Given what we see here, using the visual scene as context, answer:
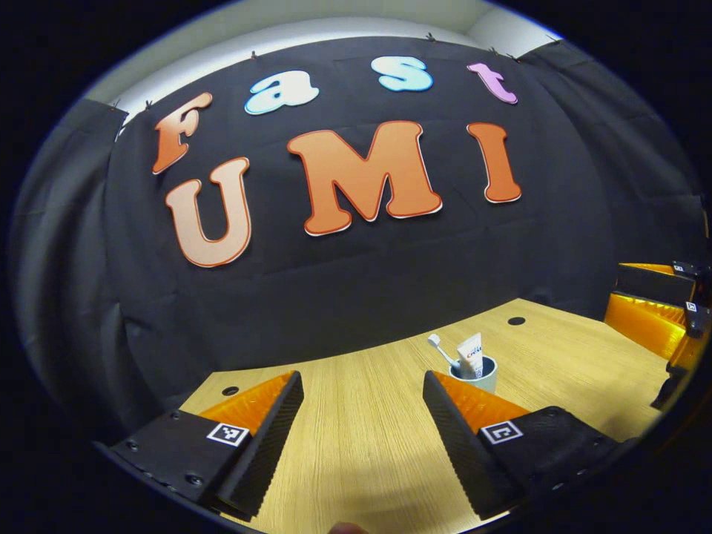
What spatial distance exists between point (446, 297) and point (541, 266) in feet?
1.474

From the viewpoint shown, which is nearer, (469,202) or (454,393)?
(454,393)

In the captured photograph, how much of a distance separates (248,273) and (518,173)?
3.365ft

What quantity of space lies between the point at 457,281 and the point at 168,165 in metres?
1.126

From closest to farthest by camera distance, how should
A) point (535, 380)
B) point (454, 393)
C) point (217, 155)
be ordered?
point (454, 393)
point (535, 380)
point (217, 155)

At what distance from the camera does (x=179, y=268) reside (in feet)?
2.093

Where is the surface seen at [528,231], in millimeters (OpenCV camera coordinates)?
(641, -156, 704)

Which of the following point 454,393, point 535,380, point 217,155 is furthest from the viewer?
point 217,155

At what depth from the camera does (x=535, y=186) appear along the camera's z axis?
0.685 metres

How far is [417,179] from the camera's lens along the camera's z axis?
2.174 ft

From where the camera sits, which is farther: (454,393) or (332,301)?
(332,301)

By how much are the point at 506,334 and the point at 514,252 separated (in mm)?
330

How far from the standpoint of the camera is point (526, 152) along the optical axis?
26.36 inches

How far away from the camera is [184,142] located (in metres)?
0.586

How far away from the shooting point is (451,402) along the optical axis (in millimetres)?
94

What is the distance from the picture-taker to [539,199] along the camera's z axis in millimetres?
692

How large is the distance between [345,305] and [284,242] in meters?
0.274

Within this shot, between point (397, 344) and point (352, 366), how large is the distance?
175 millimetres

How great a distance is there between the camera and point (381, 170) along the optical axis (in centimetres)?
65.2

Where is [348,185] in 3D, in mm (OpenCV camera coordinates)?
(-20, -269, 649)

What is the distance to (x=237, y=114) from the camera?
1.952ft

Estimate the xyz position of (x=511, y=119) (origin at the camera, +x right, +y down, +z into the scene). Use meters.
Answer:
(0.664, -0.725, 0.653)
